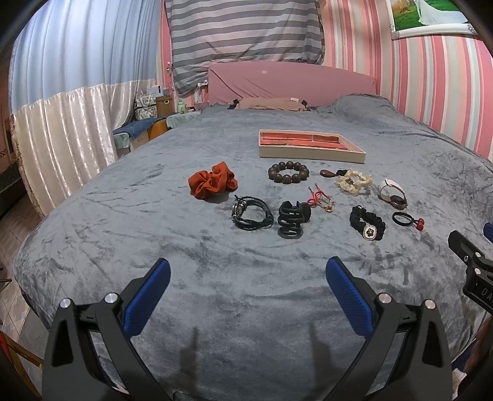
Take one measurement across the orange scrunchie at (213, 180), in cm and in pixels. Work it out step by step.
Actual span ≈ 8.9 cm
Edges: (190, 191), (234, 173)
Span in the image = √((234 - 190)² + (191 - 173)²) = 48 px
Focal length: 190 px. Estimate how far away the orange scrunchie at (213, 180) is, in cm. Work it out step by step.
Distance from the camera = focal length · actual span / span in the image = 190 · 8.9 / 48 = 35.2 cm
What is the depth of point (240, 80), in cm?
178.9
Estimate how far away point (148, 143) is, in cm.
75.9
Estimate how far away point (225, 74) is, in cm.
177.2
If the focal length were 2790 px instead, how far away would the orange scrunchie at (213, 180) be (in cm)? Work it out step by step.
Distance from the camera = focal length · actual span / span in the image = 2790 · 8.9 / 48 = 517.3 cm
